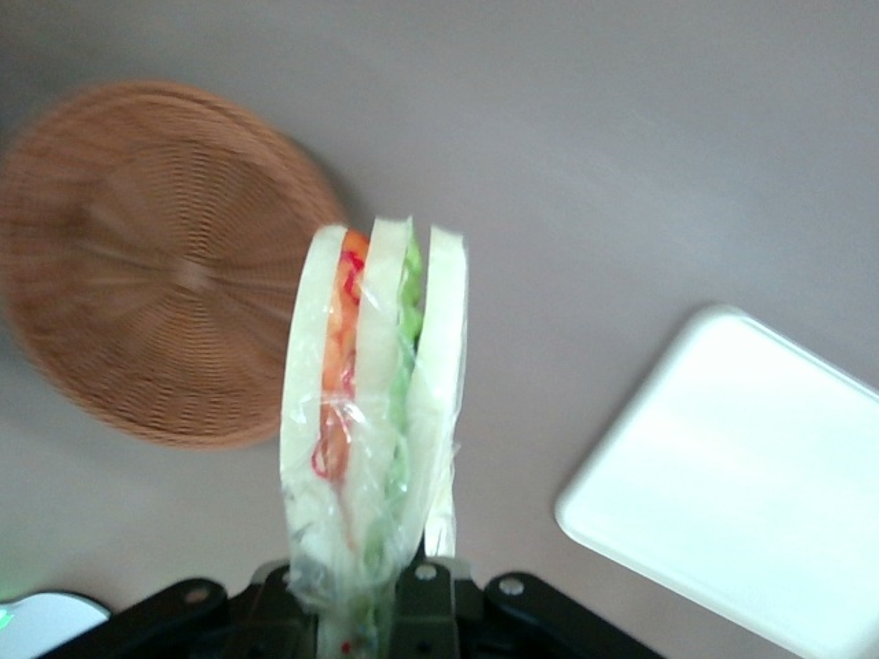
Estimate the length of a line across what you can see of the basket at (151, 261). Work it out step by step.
Real size ≈ 28.1 cm
Edges: (100, 418), (205, 92)
Apparent size = √((205 - 100)² + (418 - 92)²) = 342 px
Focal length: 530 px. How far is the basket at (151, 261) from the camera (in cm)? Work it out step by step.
Depth = focal length · real size / apparent size = 530 · 28.1 / 342 = 43.5 cm
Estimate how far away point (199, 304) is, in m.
0.47
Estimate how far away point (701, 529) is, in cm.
51.3
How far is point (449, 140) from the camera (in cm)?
42.9
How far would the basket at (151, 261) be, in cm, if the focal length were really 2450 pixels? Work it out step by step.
Depth = focal length · real size / apparent size = 2450 · 28.1 / 342 = 201.3 cm
